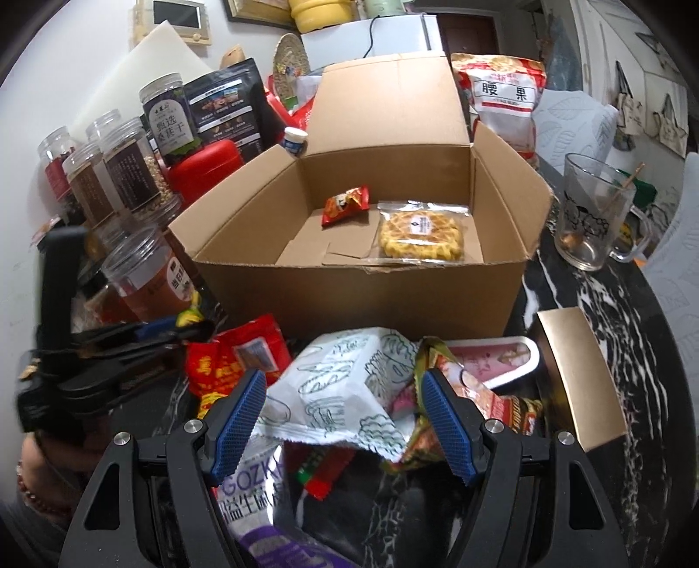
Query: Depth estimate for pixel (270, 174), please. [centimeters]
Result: around 29 cm
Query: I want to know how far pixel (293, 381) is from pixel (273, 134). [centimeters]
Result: around 39 cm
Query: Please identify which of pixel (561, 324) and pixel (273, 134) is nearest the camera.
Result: pixel (561, 324)
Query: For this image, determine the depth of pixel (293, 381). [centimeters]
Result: around 13 cm
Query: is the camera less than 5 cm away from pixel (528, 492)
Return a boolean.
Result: false
